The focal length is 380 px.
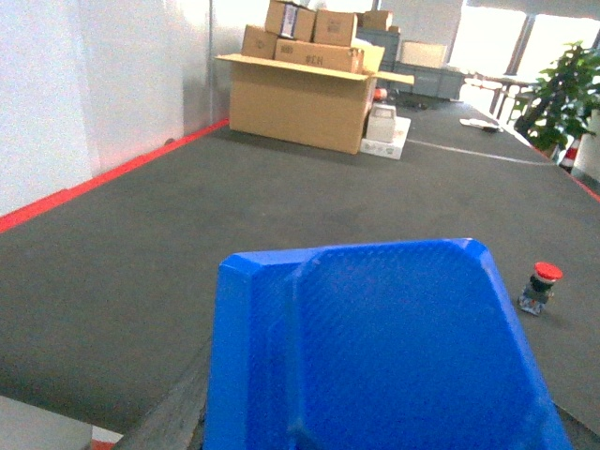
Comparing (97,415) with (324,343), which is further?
(97,415)

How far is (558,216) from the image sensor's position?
101.5 cm

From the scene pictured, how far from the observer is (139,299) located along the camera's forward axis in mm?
525

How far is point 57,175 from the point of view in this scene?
784 mm

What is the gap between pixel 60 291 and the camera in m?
0.522

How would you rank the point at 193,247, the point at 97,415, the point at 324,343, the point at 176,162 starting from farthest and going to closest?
the point at 176,162 → the point at 193,247 → the point at 97,415 → the point at 324,343

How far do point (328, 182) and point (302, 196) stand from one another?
0.429ft

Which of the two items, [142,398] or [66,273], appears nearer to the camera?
[142,398]

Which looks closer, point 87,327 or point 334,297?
point 334,297

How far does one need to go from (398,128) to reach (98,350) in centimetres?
136.1

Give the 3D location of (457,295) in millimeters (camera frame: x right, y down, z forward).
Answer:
(26, 11, 66)

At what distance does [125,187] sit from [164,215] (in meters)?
0.157

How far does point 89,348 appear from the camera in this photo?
0.446 m

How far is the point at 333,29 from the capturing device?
1.189 m

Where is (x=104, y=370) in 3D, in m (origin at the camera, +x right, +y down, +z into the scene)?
(-0.230, 0.154, 0.424)

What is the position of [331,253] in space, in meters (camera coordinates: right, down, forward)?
(0.004, 0.004, 0.069)

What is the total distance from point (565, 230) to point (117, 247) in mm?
1002

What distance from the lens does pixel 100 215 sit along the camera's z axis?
2.350 feet

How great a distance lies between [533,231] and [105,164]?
1042mm

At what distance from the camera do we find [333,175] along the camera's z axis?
41.92 inches

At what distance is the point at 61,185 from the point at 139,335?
1.679ft

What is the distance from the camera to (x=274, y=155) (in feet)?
3.822

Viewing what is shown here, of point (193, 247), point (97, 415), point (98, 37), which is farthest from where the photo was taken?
point (98, 37)
